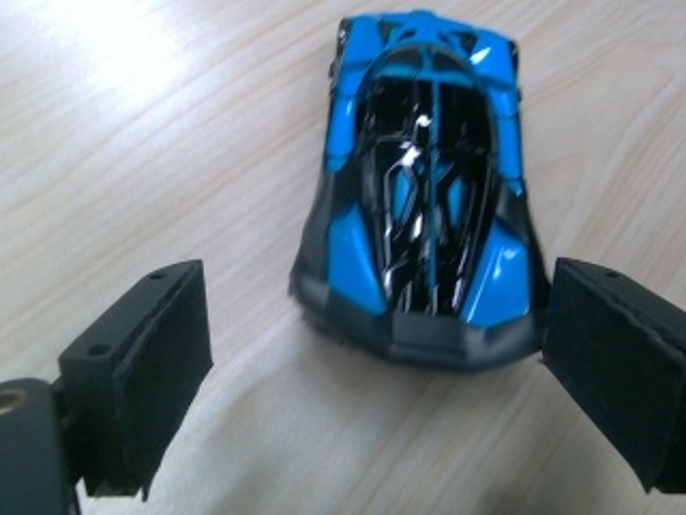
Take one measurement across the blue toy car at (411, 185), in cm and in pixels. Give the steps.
True size: about 5.9 cm
Edges: (324, 169), (527, 207)
Apparent size = sqrt((527 - 324)^2 + (207 - 169)^2) = 207 px
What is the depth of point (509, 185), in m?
0.137
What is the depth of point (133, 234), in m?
0.153
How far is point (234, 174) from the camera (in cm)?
16.7
